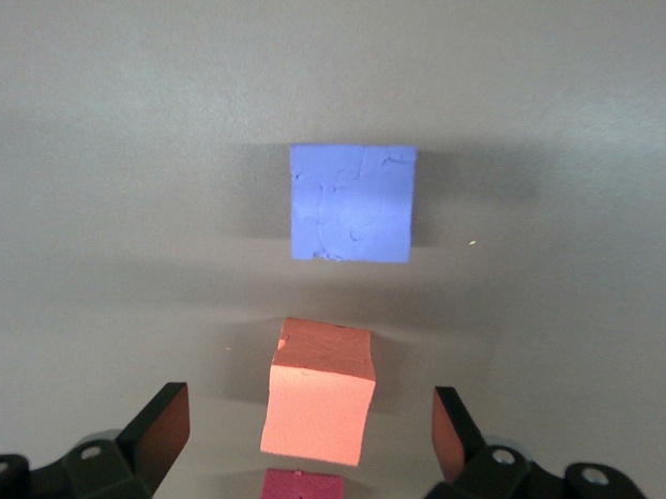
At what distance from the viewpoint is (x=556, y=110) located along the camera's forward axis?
24.9 cm

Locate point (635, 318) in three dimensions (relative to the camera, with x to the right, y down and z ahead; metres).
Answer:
(0.209, 0.048, 0.281)

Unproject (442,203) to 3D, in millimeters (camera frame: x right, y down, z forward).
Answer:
(70, -29, 266)

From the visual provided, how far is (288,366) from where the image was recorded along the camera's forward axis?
0.233 m

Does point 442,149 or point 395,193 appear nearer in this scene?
point 395,193

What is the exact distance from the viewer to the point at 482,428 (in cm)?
30.7

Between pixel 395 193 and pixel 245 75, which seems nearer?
pixel 395 193

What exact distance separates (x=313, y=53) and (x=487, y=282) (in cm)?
18.3

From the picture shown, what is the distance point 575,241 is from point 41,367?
387mm

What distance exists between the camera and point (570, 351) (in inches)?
11.35

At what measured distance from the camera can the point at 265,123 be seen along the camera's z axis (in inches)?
10.09

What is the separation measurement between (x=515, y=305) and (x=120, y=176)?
276 mm

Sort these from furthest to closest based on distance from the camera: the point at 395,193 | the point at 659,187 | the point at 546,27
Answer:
the point at 659,187
the point at 546,27
the point at 395,193

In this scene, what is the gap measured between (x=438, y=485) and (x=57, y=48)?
0.301 meters

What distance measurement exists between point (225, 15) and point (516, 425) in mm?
340

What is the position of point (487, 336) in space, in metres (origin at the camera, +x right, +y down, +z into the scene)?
(0.108, 0.061, 0.288)

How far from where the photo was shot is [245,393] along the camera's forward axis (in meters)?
0.305

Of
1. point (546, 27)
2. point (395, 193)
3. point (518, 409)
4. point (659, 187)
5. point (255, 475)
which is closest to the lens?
point (395, 193)

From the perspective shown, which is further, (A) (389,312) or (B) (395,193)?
(A) (389,312)

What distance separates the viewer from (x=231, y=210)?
271 millimetres

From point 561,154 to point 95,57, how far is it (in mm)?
291

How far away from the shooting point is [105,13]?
244 mm

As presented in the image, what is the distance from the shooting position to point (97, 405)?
311 millimetres
